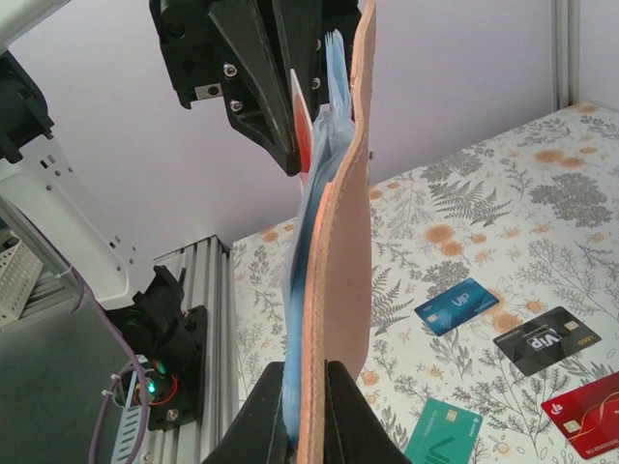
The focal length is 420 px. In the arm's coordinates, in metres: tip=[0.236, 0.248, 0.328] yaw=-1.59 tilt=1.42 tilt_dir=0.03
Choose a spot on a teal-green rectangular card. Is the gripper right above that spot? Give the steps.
Teal-green rectangular card: at (447, 429)
Where the gripper would land: below the image
Gap right in the image ≈ 0.030 m
Gap up in the image ≈ 0.161 m
Image right, in the arm's axes = (cos(yaw), sin(yaw)) = (cos(-1.59), sin(-1.59)) = (-0.019, -1.000)
Image up, in the arm's axes = (-sin(yaw), cos(yaw)) = (1.000, -0.019)
Move = gap right × image right + gap up × image up = 0.030 × (-0.019, -1.000) + 0.161 × (1.000, -0.019) = (0.160, -0.033) m
Target = tip + move = (0.236, 0.248) + (0.160, -0.033) = (0.396, 0.215) m
Distance to move = √(0.160² + (-0.033)²) = 0.163 m
Lined up (within 0.02 m)? 0.163 ≥ 0.02, so no
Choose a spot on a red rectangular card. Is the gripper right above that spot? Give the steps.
Red rectangular card: at (612, 411)
Where the gripper would land: below the image
Gap right in the image ≈ 0.168 m
Gap up in the image ≈ 0.151 m
Image right, in the arm's axes = (cos(yaw), sin(yaw)) = (cos(-1.59), sin(-1.59)) = (-0.019, -1.000)
Image up, in the arm's axes = (-sin(yaw), cos(yaw)) = (1.000, -0.019)
Move = gap right × image right + gap up × image up = 0.168 × (-0.019, -1.000) + 0.151 × (1.000, -0.019) = (0.148, -0.171) m
Target = tip + move = (0.236, 0.248) + (0.148, -0.171) = (0.384, 0.077) m
Distance to move = √(0.148² + (-0.171)²) = 0.226 m
Lined up (within 0.02 m)? 0.226 ≥ 0.02, so no
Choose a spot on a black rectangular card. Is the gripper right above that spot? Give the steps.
Black rectangular card: at (538, 343)
Where the gripper would land: below the image
Gap right in the image ≈ 0.142 m
Gap up in the image ≈ 0.232 m
Image right, in the arm's axes = (cos(yaw), sin(yaw)) = (cos(-1.59), sin(-1.59)) = (-0.019, -1.000)
Image up, in the arm's axes = (-sin(yaw), cos(yaw)) = (1.000, -0.019)
Move = gap right × image right + gap up × image up = 0.142 × (-0.019, -1.000) + 0.232 × (1.000, -0.019) = (0.229, -0.146) m
Target = tip + move = (0.236, 0.248) + (0.229, -0.146) = (0.465, 0.102) m
Distance to move = √(0.229² + (-0.146)²) = 0.272 m
Lined up (within 0.02 m)? 0.272 ≥ 0.02, so no
